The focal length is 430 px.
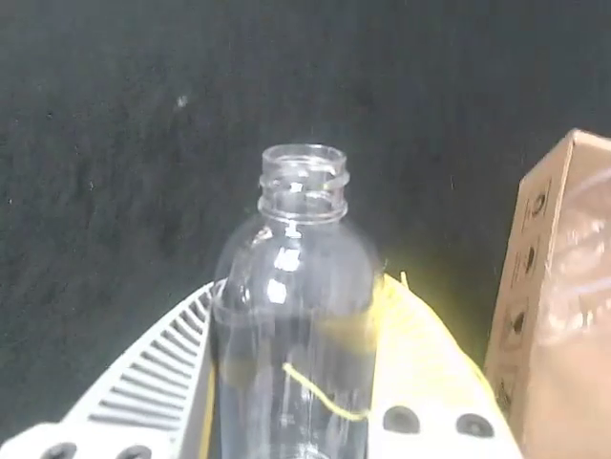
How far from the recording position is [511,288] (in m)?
0.213

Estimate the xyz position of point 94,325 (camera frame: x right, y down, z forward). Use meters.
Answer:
(-0.100, 0.051, 0.220)

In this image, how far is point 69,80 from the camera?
279 mm

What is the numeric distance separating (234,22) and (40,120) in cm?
14.2

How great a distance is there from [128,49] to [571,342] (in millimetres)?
314

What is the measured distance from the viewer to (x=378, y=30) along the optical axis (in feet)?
0.993

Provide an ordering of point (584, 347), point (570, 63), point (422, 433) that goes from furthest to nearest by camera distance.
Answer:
1. point (570, 63)
2. point (584, 347)
3. point (422, 433)

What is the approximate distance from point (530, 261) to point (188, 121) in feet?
0.673

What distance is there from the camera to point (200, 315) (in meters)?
0.111

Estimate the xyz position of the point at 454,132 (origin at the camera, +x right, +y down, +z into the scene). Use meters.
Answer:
(0.101, -0.057, 0.271)

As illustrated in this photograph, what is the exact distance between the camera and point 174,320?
107mm

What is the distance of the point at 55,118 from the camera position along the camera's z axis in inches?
10.55

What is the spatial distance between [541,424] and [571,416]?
1.6 centimetres

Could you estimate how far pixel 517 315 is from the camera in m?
0.189

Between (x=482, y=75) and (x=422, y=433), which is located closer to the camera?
(x=422, y=433)

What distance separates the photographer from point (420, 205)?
0.251 m

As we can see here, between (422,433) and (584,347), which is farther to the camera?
(584,347)

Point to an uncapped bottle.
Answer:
(303,191)
